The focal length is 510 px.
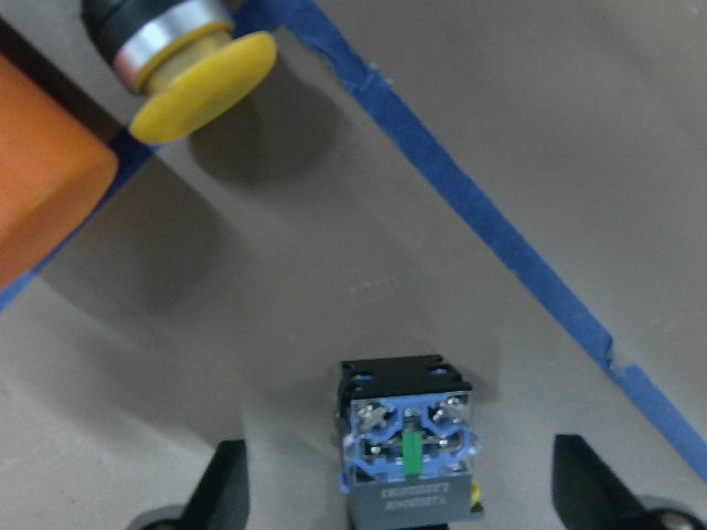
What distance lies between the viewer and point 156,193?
0.14 metres

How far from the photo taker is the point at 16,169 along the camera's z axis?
0.325ft

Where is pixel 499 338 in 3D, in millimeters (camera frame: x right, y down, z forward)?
(46, 23, 164)

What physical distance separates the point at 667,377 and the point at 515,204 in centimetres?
8.5

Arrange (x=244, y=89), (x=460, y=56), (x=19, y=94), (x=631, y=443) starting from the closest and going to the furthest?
(x=19, y=94) < (x=244, y=89) < (x=460, y=56) < (x=631, y=443)

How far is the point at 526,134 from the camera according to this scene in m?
0.15

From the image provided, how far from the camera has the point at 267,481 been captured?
0.16m

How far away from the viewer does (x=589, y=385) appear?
17.2 centimetres

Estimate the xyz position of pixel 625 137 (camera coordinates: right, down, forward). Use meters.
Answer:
(0.083, -0.040, 0.158)

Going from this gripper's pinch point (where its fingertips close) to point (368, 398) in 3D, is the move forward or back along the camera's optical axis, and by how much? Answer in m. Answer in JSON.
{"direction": "back", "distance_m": 0.025}

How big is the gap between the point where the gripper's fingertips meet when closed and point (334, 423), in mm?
21

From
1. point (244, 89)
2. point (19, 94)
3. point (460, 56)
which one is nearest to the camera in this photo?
point (19, 94)

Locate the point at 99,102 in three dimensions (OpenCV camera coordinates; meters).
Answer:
(-0.067, -0.043, 0.134)

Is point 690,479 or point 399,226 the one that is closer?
point 399,226

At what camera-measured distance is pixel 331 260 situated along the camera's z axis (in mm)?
151

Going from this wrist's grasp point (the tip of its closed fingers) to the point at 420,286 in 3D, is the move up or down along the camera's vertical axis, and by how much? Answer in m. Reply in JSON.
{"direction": "up", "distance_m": 0.051}

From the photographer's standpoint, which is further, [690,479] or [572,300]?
[690,479]

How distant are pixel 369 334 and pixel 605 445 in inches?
3.73

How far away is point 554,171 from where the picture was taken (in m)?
0.16

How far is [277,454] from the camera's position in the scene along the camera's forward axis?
0.524ft

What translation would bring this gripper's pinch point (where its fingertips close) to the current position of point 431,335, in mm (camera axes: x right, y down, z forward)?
(11, -36, 0)

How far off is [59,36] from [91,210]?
4.5 cm

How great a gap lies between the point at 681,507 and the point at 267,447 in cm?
15.4

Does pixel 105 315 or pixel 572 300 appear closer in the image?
pixel 105 315

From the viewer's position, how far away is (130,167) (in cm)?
13.8

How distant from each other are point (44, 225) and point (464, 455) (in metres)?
0.12

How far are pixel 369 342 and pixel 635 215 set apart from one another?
0.309ft
